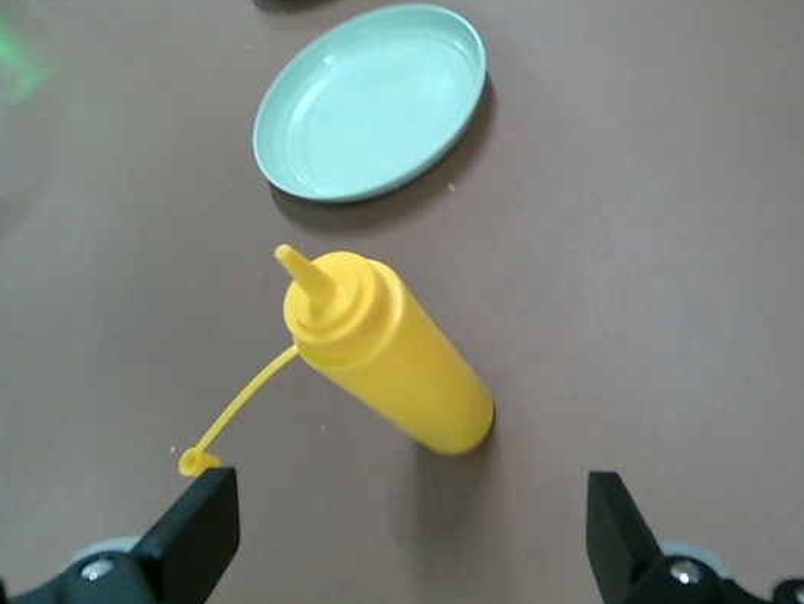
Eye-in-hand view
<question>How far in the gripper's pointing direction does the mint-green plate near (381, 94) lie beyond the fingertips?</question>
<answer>approx. 13.6 inches</answer>
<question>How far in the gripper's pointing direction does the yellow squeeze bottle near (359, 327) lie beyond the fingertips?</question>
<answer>approx. 1.9 inches</answer>
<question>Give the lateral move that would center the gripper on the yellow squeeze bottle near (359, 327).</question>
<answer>0.9 inches left</answer>
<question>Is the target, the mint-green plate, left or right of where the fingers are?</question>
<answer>left</answer>
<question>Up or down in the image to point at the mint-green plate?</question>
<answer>up</answer>
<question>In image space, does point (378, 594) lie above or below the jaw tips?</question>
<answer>below</answer>
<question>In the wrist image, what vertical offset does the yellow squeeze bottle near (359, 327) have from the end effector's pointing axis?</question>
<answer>1.3 inches up</answer>
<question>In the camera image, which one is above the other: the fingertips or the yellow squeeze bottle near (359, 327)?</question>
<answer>the yellow squeeze bottle near (359, 327)</answer>
